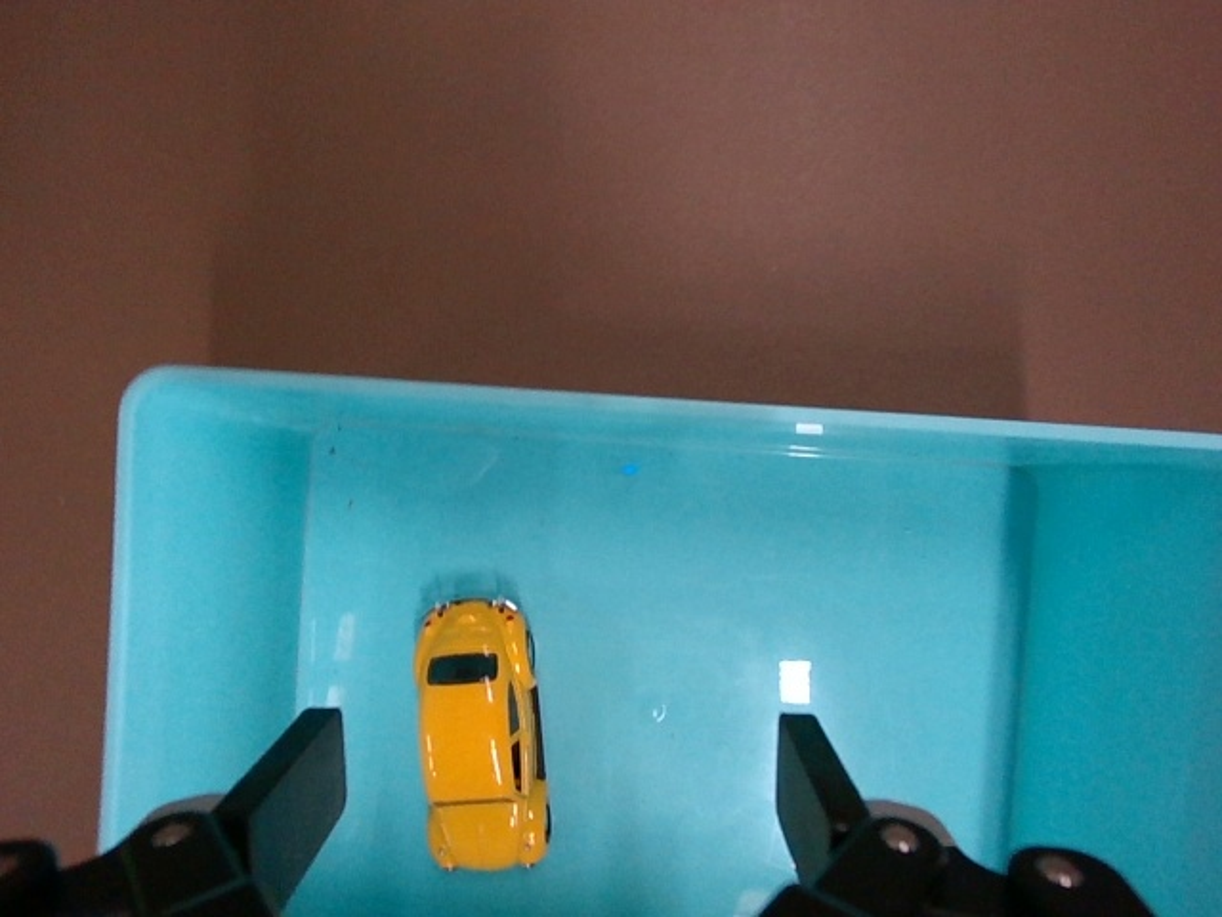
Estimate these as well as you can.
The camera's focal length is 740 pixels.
3 centimeters wide hole, the yellow beetle car located at (482, 730) pass or not
Yes or no? -> No.
how long is the yellow beetle car located at (482, 730)
(in centimetres) -> 10.5 centimeters.
